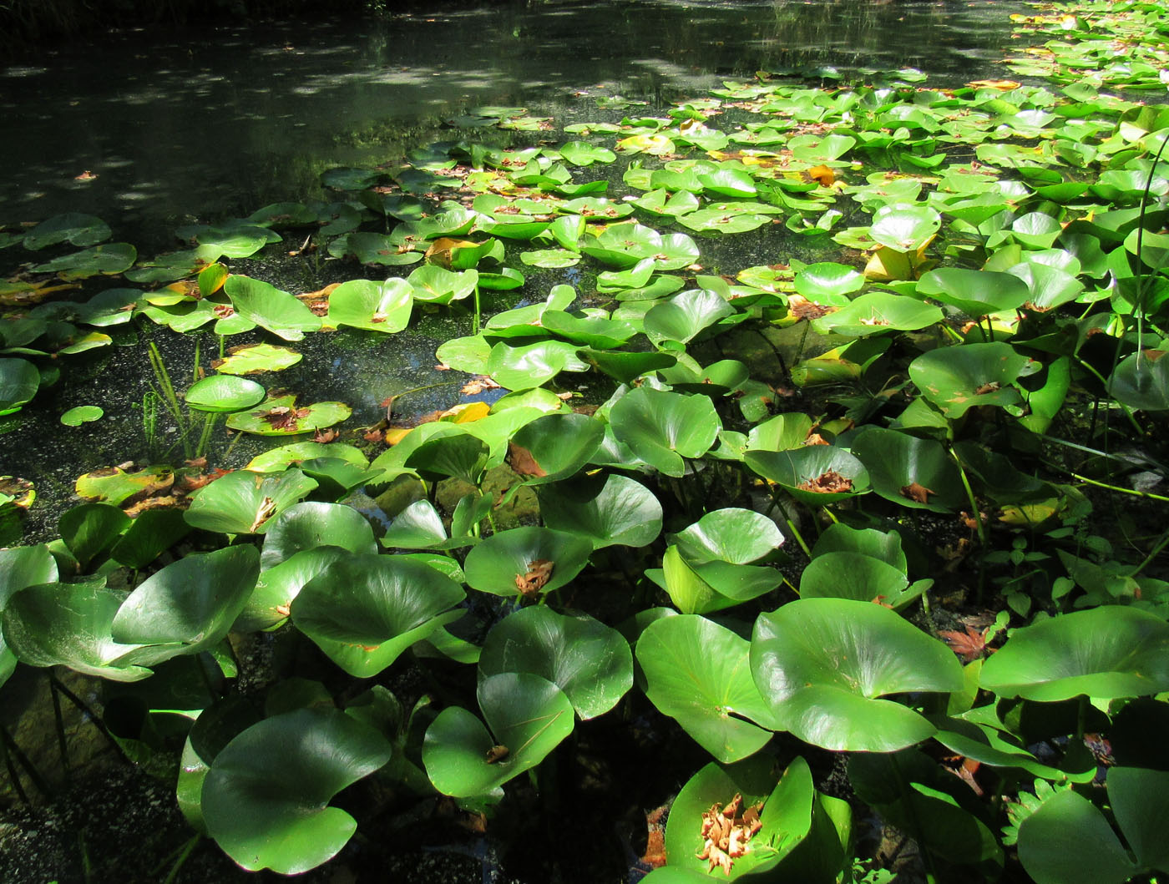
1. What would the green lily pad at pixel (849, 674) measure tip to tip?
22.3cm
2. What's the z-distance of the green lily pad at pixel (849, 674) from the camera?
100.4cm
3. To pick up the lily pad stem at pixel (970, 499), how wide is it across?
0.9cm
